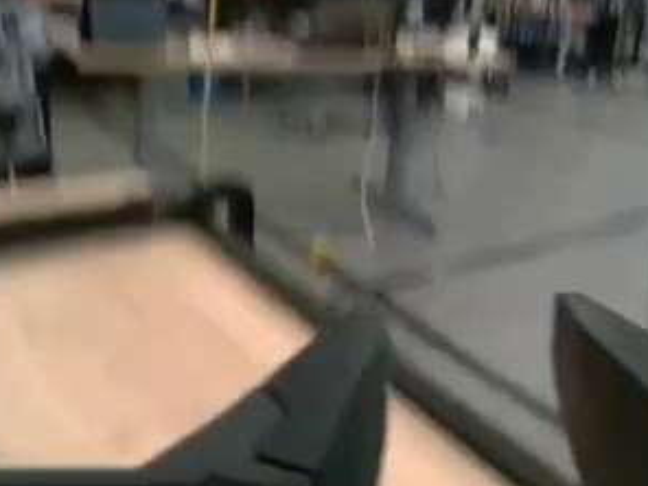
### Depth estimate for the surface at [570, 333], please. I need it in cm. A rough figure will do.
9cm

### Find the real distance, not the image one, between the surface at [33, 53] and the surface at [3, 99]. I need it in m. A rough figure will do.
0.16m

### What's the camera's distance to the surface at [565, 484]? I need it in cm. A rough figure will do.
45cm

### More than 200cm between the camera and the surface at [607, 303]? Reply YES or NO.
YES

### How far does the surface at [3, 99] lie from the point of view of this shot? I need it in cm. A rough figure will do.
212cm

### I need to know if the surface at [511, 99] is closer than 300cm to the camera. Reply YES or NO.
NO

